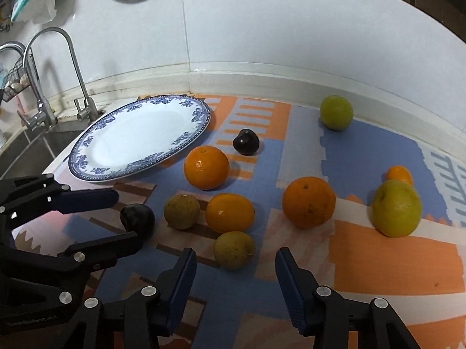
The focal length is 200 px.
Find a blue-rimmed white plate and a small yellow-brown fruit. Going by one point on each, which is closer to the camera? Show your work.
Blue-rimmed white plate: pixel (140, 136), depth ≈ 25.2 cm
Small yellow-brown fruit: pixel (234, 249), depth ≈ 12.2 cm
Compare the depths: 12.2 < 25.2
Closer: small yellow-brown fruit
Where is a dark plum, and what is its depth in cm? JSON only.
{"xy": [137, 218], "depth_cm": 14.0}
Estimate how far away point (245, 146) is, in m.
0.204
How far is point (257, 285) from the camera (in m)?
0.127
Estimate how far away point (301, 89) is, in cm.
29.1
